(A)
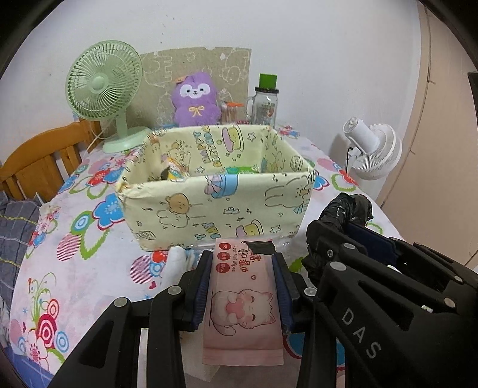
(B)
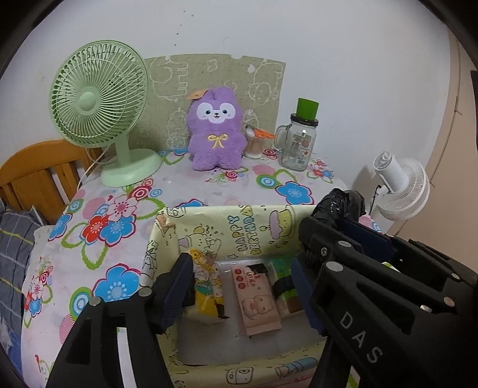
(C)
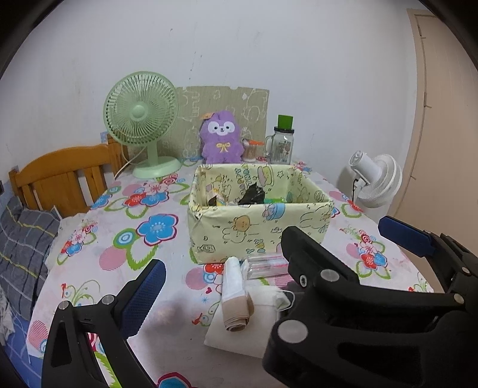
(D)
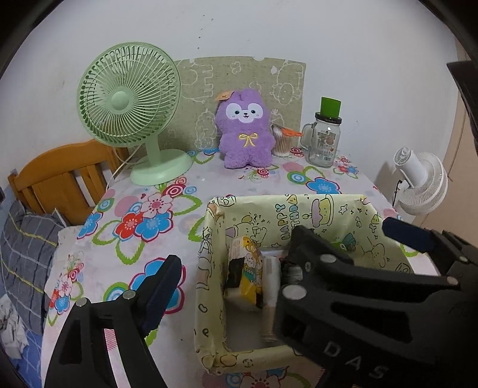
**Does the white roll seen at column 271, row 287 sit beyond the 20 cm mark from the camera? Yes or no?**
No.

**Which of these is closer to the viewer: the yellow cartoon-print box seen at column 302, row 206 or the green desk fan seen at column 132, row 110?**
The yellow cartoon-print box.

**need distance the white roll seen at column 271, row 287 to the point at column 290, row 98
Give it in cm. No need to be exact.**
50 cm.

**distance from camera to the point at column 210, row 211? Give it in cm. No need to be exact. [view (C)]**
20 cm.

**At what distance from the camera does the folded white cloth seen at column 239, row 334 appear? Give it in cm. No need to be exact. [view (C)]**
15 cm.

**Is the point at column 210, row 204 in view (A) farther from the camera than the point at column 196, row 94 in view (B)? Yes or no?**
No.

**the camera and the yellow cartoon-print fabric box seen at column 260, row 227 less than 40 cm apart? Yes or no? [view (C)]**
Yes.

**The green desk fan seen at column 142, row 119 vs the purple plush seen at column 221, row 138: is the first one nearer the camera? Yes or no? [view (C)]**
Yes.

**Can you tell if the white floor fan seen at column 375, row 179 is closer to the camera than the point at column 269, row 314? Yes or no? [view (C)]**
No.

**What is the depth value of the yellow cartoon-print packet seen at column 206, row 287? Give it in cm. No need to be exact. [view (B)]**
16 cm.

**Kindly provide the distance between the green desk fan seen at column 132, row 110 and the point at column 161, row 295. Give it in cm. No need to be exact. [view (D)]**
31 cm.

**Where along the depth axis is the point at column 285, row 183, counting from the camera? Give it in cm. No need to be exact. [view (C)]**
36 cm.

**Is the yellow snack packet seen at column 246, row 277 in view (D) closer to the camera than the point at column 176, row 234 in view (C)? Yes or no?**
Yes.

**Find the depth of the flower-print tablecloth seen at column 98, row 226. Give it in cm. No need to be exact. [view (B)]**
26 cm.

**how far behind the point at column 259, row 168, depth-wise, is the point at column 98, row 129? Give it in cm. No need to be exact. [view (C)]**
18 cm.

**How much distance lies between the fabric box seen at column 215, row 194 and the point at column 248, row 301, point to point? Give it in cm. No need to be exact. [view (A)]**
9 cm.

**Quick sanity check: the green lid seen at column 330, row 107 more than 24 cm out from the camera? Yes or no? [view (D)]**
Yes.

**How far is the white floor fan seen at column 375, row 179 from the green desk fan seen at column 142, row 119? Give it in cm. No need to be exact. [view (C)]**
91 cm.

